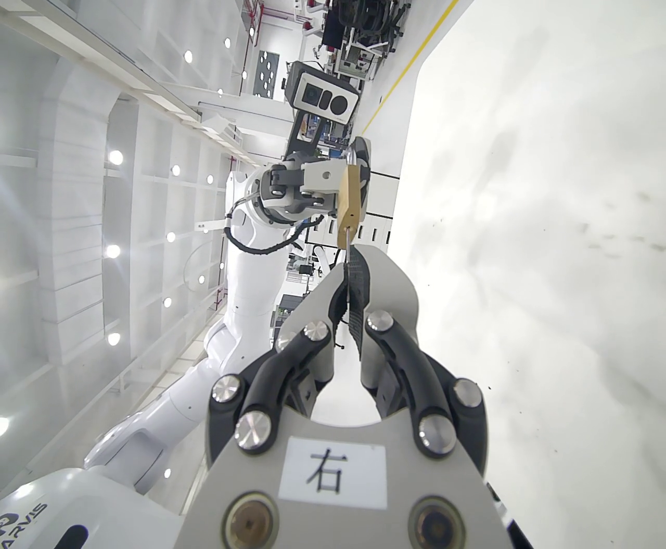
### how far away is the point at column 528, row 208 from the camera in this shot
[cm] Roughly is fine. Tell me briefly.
I'd say 22 cm.

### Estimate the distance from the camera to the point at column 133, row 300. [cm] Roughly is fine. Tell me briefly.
Depth: 377 cm.

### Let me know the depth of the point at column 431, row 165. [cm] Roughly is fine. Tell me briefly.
Estimated at 42 cm.

